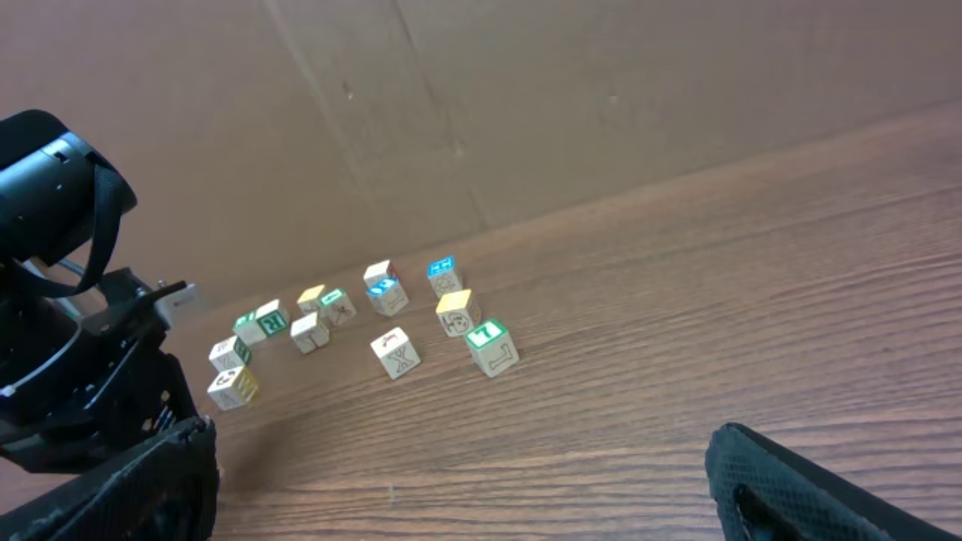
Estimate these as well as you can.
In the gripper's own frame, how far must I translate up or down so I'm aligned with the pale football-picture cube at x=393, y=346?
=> 17.1 centimetres down
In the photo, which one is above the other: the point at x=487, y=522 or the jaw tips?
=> The jaw tips
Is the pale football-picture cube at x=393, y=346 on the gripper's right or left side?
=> Left
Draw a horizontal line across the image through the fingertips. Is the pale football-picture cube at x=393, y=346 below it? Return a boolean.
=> False
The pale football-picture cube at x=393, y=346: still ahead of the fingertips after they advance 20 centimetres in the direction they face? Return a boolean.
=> True
